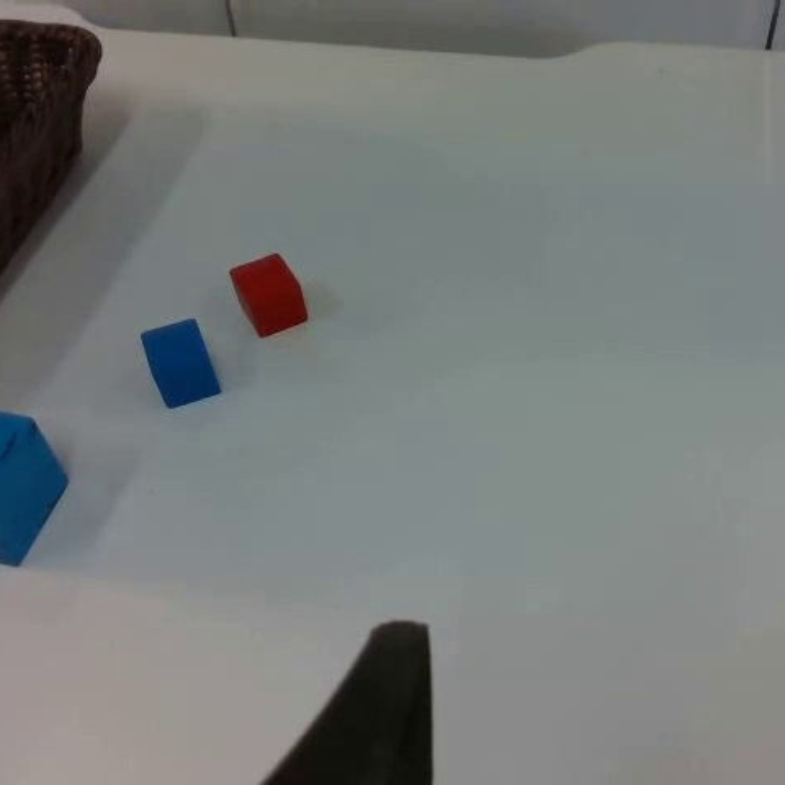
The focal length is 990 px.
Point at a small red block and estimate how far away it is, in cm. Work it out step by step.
Position in the image: (269, 290)
Opposite edges: (257, 261), (283, 330)
Apparent size = √((283 − 257)² + (330 − 261)²) = 74 px
Real size ≈ 3.9 cm
Depth = focal length × real size ÷ apparent size = 990 × 3.9 ÷ 74 = 52.2 cm
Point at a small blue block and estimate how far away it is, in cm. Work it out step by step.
Position in the image: (174, 347)
Opposite edges: (167, 326), (193, 402)
Apparent size = √((193 − 167)² + (402 − 326)²) = 80 px
Real size ≈ 4.0 cm
Depth = focal length × real size ÷ apparent size = 990 × 4.0 ÷ 80 = 49.5 cm
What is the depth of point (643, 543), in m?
0.452
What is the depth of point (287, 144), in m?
0.656
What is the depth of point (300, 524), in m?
0.464
